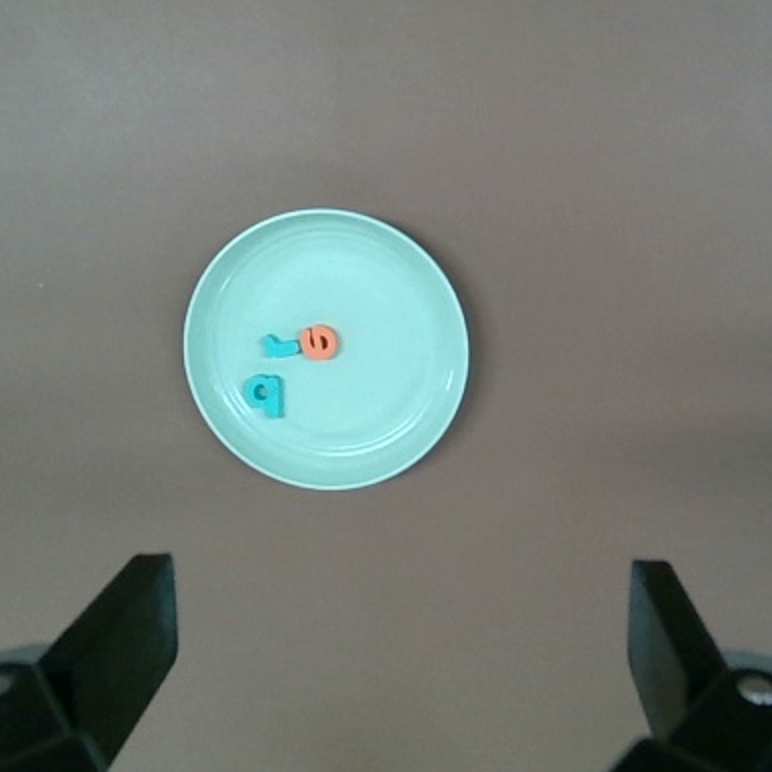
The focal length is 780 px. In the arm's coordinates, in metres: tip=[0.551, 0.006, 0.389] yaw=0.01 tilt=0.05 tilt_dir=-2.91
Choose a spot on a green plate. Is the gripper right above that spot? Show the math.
Green plate: pixel (397, 295)
Going straight down, the gripper lands at: (464, 315)
Offset right in the image ≈ -0.047 m
Offset up in the image ≈ 0.012 m
Image right, in the arm's axes = (cos(yaw), sin(yaw)) = (cos(0.01), sin(0.01)) = (1.000, 0.010)
Image up, in the arm's axes = (-sin(yaw), cos(yaw)) = (-0.010, 1.000)
Move = offset right × image right + offset up × image up = -0.047 × (1.000, 0.010) + 0.012 × (-0.010, 1.000) = (-0.047, 0.012) m
New position = tip + move = (0.551, 0.006) + (-0.047, 0.012) = (0.504, 0.018) m
Length of the move = √((-0.047)² + 0.012²) = 0.049 m
Lined up (within 0.02 m)? 0.049 ≥ 0.02, so no
